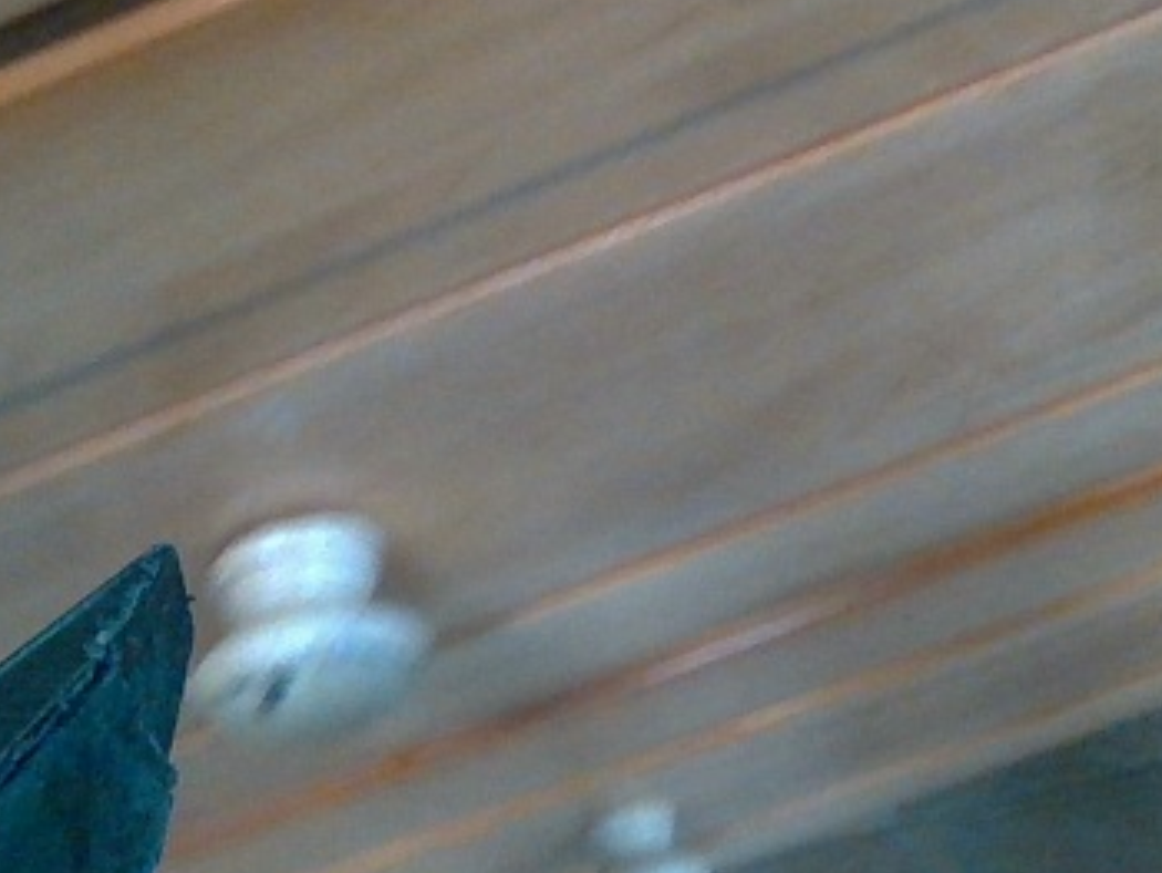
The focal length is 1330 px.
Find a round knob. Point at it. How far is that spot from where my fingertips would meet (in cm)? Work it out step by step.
Where the fingertips would meet: at (701, 578), depth ≈ 10.0 cm
Round knob: at (317, 655), depth ≈ 13.7 cm
Forward = object depth − fingertip depth = 13.7 − 10.0 = 3.7 cm
Right of the fingertips ≈ -3.7 cm
Down from the fingertips ≈ 1.7 cm
Total distance = √(forward² + right² + down²) = √(3.7² + (-3.7)² + 1.7²) = 5.5 cm
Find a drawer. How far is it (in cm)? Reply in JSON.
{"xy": [1027, 632], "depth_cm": 24.2}
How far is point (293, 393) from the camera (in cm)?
12.3
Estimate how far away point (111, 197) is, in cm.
9.8
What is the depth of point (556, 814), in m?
0.254
